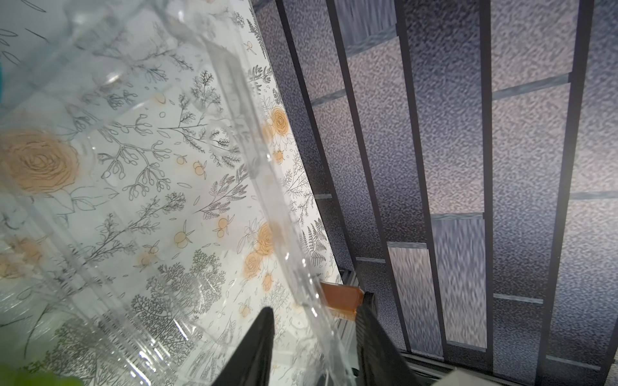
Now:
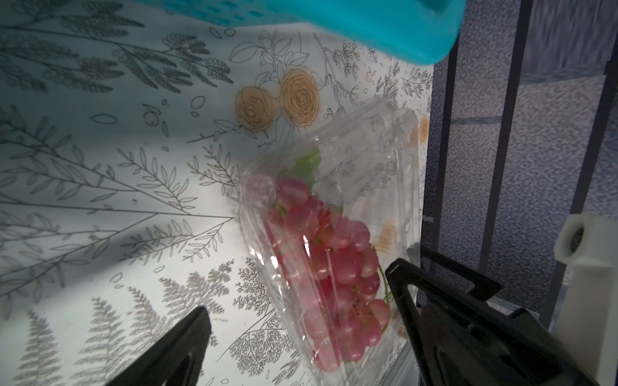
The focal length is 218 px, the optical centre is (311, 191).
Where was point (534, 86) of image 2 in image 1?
[357, 56]
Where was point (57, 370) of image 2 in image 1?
out of view
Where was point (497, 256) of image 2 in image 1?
[385, 209]
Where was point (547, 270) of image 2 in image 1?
[418, 207]
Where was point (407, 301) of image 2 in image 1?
moved
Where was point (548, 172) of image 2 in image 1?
[391, 127]
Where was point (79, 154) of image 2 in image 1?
out of view
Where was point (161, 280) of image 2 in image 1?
out of view
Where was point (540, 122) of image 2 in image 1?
[372, 87]
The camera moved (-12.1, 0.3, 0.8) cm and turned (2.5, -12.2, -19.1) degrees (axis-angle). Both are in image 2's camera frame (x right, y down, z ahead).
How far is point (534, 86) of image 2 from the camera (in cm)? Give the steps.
Same point in image 1: (357, 56)
Lens distortion: small, but non-square pixels can throw off triangulation
Depth ≈ 31.2 cm
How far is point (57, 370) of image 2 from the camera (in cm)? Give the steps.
Same point in image 1: out of view, so can't triangulate
Depth ≈ 9.4 cm
